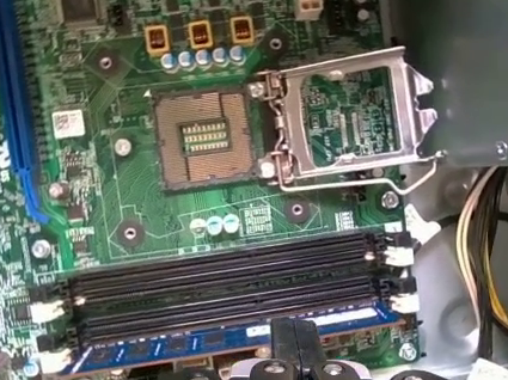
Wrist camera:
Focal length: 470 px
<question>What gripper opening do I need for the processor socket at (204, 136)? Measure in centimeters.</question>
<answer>4.0 cm</answer>
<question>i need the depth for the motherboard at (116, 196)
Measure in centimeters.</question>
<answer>20.8 cm</answer>
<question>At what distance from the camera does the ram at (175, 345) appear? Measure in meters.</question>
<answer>0.189 m</answer>
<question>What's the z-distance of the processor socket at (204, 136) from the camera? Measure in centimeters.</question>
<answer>21.0 cm</answer>
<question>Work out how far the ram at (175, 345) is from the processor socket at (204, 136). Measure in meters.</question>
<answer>0.089 m</answer>
